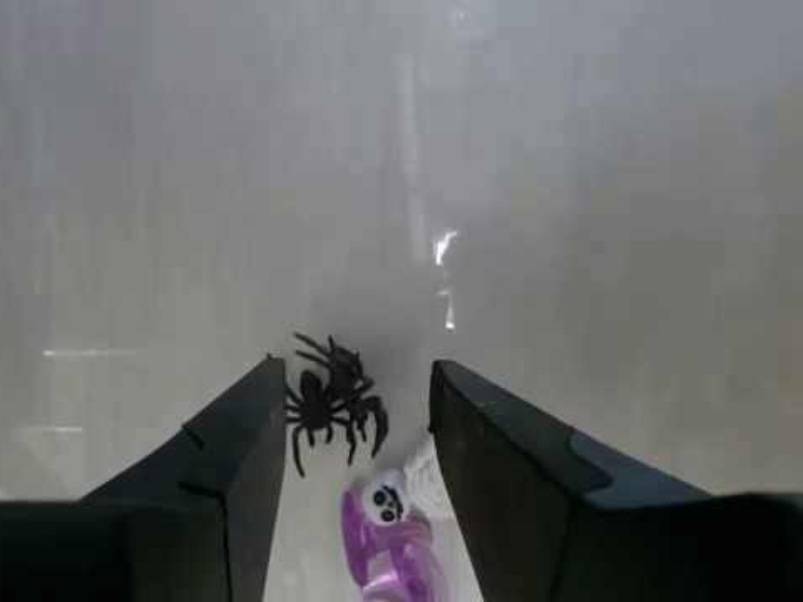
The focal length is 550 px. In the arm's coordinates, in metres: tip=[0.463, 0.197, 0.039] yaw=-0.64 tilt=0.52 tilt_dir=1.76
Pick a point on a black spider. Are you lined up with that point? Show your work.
Black spider: pixel (350, 383)
Where the gripper would land: (411, 369)
Offset right in the image ≈ -0.016 m
Offset up in the image ≈ -0.005 m
Image right, in the arm's axes = (cos(yaw), sin(yaw)) = (cos(-0.64), sin(-0.64)) = (0.802, -0.597)
Image up, in the arm's axes = (-sin(yaw), cos(yaw)) = (0.597, 0.802)
Move = offset right × image right + offset up × image up = -0.016 × (0.802, -0.597) + (-0.005) × (0.597, 0.802) = (-0.016, 0.006) m
Target = tip + move = (0.463, 0.197) + (-0.016, 0.006) = (0.447, 0.203) m
Distance to move = √((-0.016)² + 0.006²) = 0.017 m
Lined up (within 0.02 m)? 0.017 < 0.02, so yes
